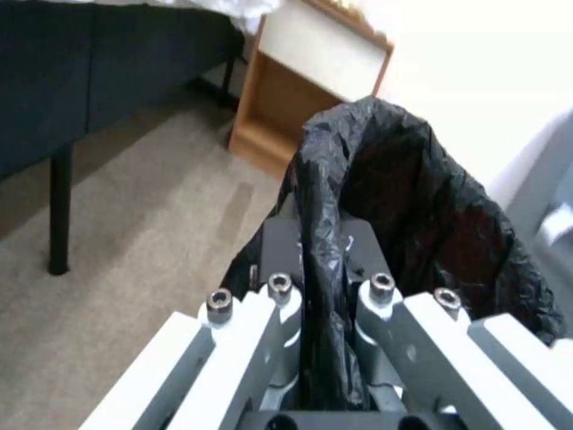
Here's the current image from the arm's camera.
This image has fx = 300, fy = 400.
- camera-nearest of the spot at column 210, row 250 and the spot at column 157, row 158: The spot at column 210, row 250.
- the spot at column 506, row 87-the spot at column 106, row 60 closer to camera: The spot at column 106, row 60.
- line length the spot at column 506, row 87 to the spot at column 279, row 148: 97.5 centimetres.
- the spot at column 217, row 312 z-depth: 8.6 centimetres.
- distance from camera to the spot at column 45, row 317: 41.5 centimetres.
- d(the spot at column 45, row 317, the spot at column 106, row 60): 28.2 centimetres.
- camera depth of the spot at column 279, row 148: 105.7 centimetres.
